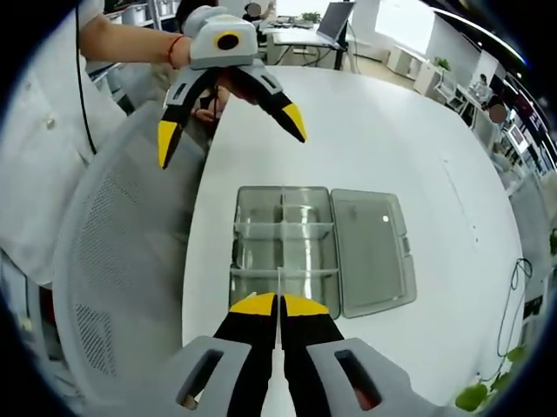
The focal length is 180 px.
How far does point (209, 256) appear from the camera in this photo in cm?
23.2

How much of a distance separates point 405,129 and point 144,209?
600 millimetres

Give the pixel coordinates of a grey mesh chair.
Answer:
[108, 260]

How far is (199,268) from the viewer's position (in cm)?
22.3

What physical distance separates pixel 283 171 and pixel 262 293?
0.620 feet

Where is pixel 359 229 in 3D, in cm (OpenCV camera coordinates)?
(10.5, 2.2, 22.3)

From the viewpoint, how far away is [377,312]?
16.8cm

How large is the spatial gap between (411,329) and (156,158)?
0.46 m

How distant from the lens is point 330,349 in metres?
0.05

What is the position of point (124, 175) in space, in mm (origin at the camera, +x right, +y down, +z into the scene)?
(-213, -51, 185)

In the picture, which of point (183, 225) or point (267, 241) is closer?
point (267, 241)

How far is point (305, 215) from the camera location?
10.14 inches

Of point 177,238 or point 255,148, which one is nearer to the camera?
point 177,238

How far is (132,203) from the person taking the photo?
0.20 meters

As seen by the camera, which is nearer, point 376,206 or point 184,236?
point 376,206

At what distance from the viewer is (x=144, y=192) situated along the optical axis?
0.699 ft

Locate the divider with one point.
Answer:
(278, 283)

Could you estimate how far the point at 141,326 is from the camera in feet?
0.48

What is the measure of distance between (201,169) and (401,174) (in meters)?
0.39
